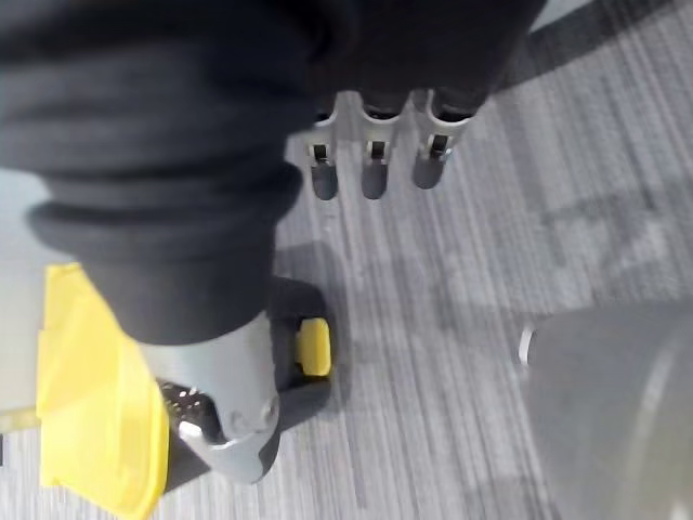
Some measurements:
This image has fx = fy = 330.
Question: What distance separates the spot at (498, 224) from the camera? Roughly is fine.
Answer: 0.54 metres.

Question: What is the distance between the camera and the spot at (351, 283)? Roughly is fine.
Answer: 0.69 metres.

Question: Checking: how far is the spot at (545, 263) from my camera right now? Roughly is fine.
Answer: 0.49 metres.

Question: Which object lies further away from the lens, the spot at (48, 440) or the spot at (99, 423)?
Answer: The spot at (48, 440).

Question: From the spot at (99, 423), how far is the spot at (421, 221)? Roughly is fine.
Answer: 0.57 metres.

